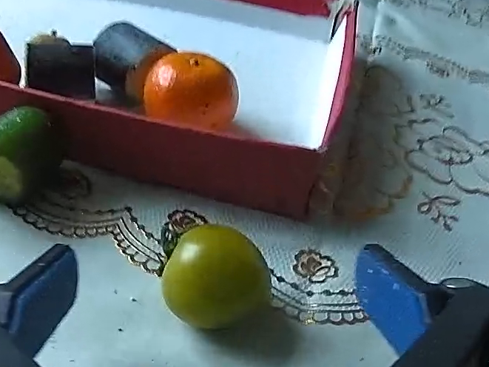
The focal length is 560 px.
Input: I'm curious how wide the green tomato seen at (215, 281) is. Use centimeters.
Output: approx. 3.3 centimeters
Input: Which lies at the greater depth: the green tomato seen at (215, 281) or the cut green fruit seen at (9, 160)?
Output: the cut green fruit
